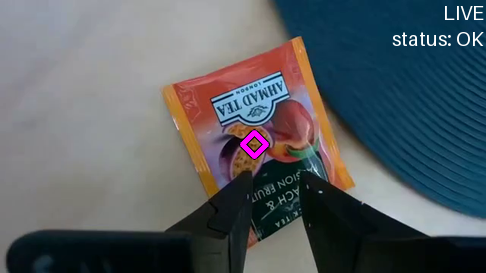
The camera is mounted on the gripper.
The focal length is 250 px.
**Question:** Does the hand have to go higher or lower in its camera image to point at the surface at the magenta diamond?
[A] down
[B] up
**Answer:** B

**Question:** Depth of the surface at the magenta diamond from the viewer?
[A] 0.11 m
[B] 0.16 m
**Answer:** A

